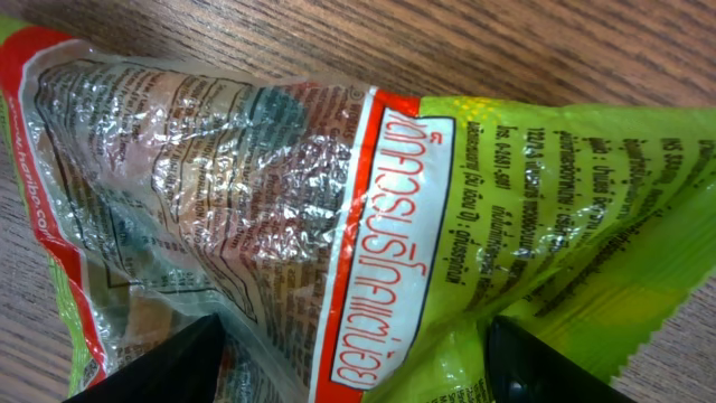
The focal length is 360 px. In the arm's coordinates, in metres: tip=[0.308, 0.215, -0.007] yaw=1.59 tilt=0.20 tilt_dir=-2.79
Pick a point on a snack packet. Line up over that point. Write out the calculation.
Snack packet: at (349, 214)
Where the gripper would land: (353, 333)
Error right in the picture ≈ 0.001 m
Error up in the picture ≈ 0.038 m
Picture right, in the arm's axes = (cos(yaw), sin(yaw)) = (cos(1.59), sin(1.59)) = (-0.019, 1.000)
Picture up, in the arm's axes = (-sin(yaw), cos(yaw)) = (-1.000, -0.019)
Move = error right × picture right + error up × picture up = 0.001 × (-0.019, 1.000) + 0.038 × (-1.000, -0.019) = (-0.038, 0.000) m
Target = tip + move = (0.308, 0.215) + (-0.038, 0.000) = (0.270, 0.215) m
Length of the move = √((-0.038)² + 0.000²) = 0.038 m
Lined up before moving (within 0.02 m)? 0.038 ≥ 0.02, so no
